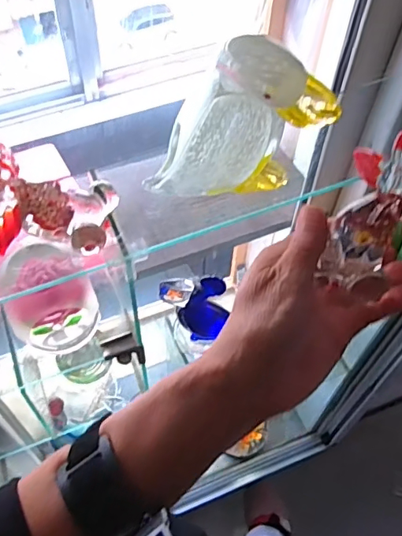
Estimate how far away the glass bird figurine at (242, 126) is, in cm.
33.0
